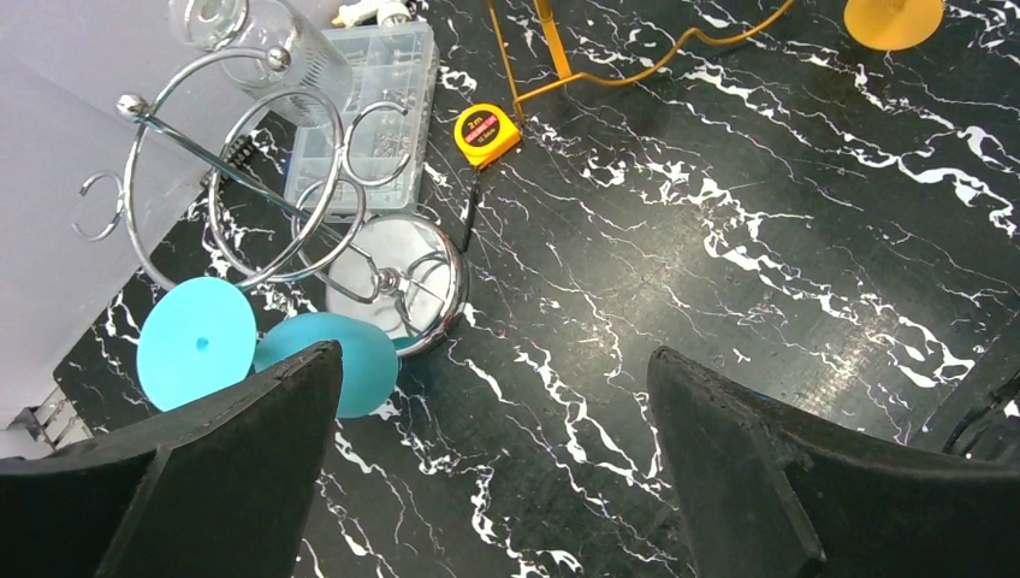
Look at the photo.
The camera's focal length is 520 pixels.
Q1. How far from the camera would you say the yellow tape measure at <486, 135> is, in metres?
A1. 0.514 metres.

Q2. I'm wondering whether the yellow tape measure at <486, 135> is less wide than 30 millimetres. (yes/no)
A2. No.

